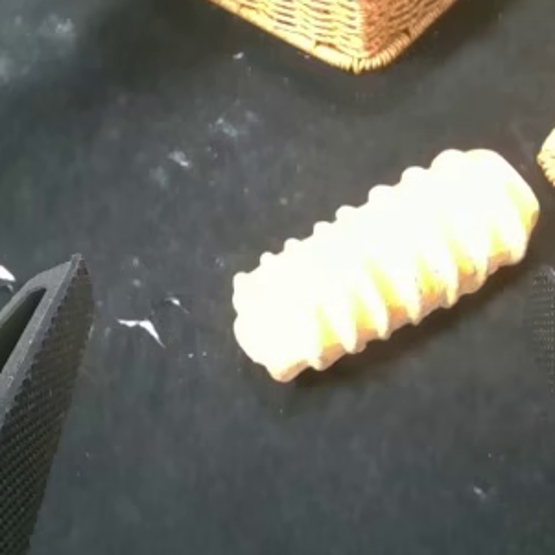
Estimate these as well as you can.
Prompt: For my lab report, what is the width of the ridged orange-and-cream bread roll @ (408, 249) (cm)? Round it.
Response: 6

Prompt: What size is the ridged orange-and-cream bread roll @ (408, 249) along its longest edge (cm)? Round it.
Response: 14

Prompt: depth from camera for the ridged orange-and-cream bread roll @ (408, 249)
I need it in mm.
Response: 256

